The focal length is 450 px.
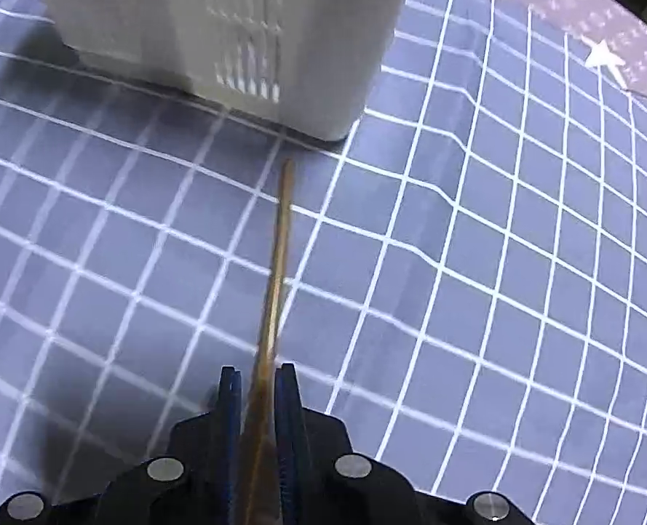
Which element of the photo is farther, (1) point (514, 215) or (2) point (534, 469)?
(1) point (514, 215)

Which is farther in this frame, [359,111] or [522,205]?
[522,205]

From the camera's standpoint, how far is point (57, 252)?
0.497ft

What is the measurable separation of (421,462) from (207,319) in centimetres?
9.5

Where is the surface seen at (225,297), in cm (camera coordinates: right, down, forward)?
(-3.5, 1.2, 15.7)

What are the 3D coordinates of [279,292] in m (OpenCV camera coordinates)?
(-0.016, 0.011, 0.160)

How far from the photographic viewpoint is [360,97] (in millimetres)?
149

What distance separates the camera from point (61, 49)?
17.7 centimetres

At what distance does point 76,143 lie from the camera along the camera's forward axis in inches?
6.48

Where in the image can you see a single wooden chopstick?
[275,275]

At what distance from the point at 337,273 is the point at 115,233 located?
8.5 centimetres

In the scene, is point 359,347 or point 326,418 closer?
point 326,418

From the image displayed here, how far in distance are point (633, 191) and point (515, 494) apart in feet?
0.548

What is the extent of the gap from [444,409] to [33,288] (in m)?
0.164

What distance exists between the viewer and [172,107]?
17.4 centimetres

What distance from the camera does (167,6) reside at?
12.3 centimetres

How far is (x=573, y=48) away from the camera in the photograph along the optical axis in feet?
0.740

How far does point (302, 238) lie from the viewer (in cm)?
16.6
